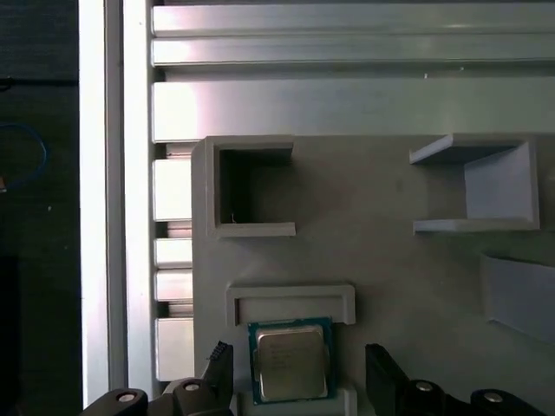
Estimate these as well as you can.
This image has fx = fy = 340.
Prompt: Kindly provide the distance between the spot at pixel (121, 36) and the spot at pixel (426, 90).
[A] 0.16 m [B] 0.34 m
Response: A

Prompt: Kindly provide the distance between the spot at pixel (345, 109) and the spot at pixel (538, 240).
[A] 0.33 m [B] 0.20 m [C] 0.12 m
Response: C

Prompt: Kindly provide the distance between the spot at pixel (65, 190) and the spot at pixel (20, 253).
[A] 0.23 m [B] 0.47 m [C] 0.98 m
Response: A

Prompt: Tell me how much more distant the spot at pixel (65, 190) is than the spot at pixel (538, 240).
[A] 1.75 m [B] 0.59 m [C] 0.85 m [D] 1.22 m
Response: C

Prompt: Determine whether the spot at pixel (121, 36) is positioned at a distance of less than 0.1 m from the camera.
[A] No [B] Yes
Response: A

